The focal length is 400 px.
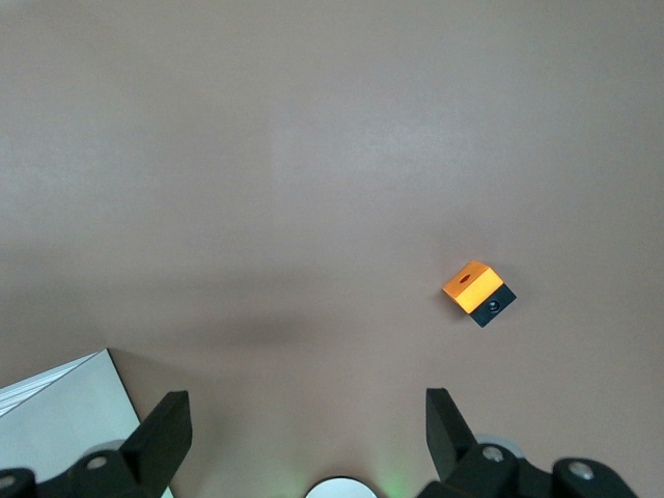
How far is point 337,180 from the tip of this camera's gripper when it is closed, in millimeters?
521

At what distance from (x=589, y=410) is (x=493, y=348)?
0.704 ft

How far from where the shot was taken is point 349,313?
2.248 feet

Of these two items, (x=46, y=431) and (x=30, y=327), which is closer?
(x=46, y=431)

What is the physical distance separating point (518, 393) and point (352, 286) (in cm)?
35.3

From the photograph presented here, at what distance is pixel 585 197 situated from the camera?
25.82 inches

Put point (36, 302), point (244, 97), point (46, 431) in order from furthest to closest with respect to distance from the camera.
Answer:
point (36, 302) → point (244, 97) → point (46, 431)

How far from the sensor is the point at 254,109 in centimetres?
64.0

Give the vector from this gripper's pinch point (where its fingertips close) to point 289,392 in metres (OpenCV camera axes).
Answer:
(-0.067, 0.190, 0.541)

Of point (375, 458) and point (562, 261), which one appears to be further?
point (375, 458)

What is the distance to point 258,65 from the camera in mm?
630

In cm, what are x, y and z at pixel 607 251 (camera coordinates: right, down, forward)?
(45.8, 0.2, 66.8)

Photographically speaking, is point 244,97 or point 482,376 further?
point 482,376

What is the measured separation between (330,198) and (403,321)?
241 mm

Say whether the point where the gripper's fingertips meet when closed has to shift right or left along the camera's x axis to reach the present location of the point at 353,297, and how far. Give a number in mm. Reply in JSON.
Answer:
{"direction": "right", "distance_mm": 43}

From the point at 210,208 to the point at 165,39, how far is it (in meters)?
0.27

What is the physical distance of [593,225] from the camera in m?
0.66

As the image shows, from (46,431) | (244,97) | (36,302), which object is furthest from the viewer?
(36,302)

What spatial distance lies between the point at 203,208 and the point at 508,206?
19.78 inches

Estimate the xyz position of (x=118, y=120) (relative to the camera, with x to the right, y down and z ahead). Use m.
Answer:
(-0.347, -0.209, 0.642)

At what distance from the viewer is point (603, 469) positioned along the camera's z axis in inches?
3.73

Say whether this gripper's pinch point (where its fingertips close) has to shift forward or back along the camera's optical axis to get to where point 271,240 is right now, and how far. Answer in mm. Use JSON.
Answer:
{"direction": "forward", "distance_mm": 505}

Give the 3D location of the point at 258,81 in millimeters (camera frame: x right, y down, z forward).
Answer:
(-120, -268, 633)

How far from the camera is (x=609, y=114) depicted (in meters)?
0.64

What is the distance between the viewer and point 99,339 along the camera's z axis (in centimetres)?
69.0

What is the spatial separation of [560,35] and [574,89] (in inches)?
3.36

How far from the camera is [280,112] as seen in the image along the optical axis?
64.0 cm
